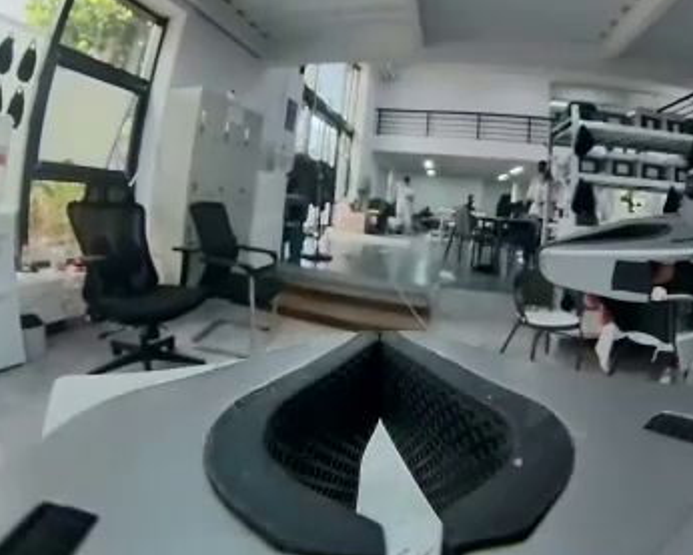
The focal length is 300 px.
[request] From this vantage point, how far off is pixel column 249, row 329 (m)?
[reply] Looking through the camera, pixel column 249, row 329 is about 2.46 m away.
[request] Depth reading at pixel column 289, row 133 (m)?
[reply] In camera coordinates, pixel column 289, row 133 has a depth of 4.02 m.
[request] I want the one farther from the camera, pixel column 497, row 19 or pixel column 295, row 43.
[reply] In terms of distance to the camera, between pixel column 497, row 19 and pixel column 295, row 43 the larger belongs to pixel column 295, row 43.
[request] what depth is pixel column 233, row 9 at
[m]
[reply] The distance from the camera to pixel column 233, row 9 is 2.15 m.
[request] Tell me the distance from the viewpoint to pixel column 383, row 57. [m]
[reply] Pixel column 383, row 57 lies at roughly 2.55 m from the camera.
